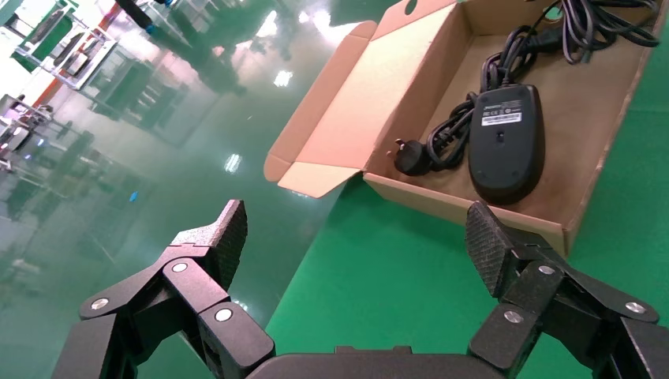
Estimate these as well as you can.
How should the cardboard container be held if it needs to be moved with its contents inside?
Support it from underneath and keep it level so nothing slides out.

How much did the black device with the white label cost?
The photo can't tell us what the device cost.

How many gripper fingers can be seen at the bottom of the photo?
Two fingers.

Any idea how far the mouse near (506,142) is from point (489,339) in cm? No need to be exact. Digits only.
23

